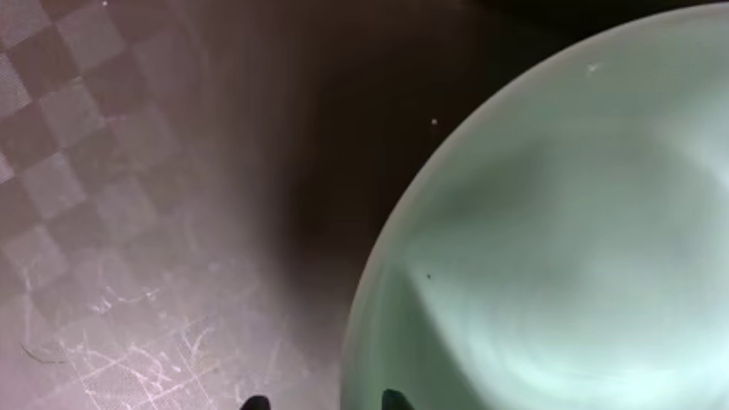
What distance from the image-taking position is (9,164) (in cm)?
12.7

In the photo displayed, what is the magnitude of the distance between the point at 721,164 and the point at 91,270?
0.14 metres

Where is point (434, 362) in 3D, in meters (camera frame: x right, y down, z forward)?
(0.015, 0.035, 0.124)

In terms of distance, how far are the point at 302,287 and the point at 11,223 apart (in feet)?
0.24

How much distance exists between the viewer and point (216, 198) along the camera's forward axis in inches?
5.23

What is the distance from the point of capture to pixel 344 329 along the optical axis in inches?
5.48

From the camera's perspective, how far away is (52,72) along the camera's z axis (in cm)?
12.6

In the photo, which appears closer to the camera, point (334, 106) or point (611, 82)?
point (611, 82)

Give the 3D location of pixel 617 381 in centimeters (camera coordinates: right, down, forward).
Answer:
(5.7, 4.0, 13.2)

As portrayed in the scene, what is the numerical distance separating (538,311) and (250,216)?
0.07m

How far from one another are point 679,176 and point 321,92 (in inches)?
3.12

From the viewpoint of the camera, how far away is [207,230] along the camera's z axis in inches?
5.25

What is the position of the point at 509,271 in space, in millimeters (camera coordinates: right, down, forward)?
(31, 15, 125)

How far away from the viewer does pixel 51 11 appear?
125 mm

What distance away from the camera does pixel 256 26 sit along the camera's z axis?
0.13m

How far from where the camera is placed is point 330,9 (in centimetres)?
13.1

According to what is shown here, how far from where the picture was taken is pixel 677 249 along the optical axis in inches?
5.05

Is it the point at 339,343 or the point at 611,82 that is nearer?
the point at 611,82

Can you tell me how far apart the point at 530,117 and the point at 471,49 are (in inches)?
1.09
